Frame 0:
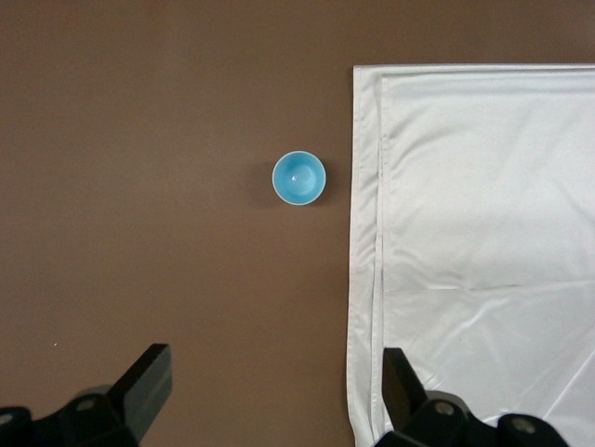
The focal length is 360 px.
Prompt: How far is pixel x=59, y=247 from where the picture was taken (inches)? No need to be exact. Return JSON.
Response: {"value_in": 24}

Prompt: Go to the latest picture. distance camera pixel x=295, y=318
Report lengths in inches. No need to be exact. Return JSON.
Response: {"value_in": 24}

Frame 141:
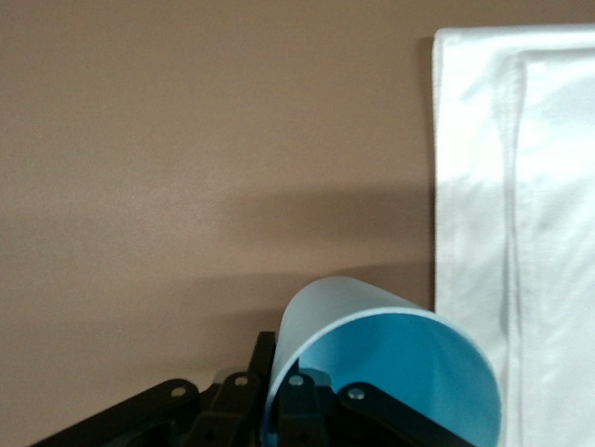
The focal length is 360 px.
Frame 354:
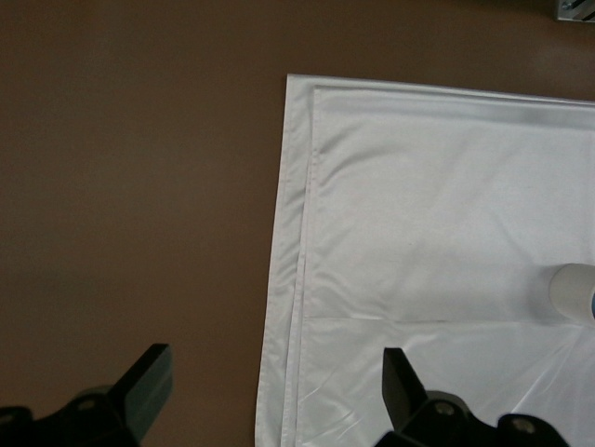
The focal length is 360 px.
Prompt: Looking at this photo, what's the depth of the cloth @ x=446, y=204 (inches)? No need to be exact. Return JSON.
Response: {"value_in": 22}

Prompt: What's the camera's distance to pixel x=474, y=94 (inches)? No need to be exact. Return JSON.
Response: {"value_in": 22}

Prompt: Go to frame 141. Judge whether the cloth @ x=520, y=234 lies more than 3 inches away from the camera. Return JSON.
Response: {"value": true}

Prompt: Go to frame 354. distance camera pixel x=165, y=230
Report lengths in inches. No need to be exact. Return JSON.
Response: {"value_in": 22}

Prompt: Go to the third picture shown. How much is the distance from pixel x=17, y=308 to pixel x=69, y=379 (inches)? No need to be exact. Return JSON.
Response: {"value_in": 5}

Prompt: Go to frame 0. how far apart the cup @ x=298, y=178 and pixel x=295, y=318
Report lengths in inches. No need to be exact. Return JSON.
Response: {"value_in": 9}

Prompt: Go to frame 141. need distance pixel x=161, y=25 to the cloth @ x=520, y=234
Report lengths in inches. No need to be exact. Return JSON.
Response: {"value_in": 9}

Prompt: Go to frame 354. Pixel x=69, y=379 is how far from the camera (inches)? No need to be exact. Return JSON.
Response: {"value_in": 22}

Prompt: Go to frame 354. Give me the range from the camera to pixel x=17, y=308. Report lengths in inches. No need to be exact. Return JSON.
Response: {"value_in": 22}

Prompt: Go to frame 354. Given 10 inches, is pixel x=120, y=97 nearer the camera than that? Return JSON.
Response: {"value": false}

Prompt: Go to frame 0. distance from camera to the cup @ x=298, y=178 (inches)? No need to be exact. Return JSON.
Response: {"value_in": 23}

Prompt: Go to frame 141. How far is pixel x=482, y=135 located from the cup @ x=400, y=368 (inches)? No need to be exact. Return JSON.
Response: {"value_in": 5}

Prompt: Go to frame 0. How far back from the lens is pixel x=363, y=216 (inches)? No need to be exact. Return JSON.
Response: {"value_in": 24}

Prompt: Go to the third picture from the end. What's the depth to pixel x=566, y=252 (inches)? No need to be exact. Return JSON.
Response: {"value_in": 24}

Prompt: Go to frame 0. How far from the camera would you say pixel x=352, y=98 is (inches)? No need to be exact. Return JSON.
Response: {"value_in": 23}

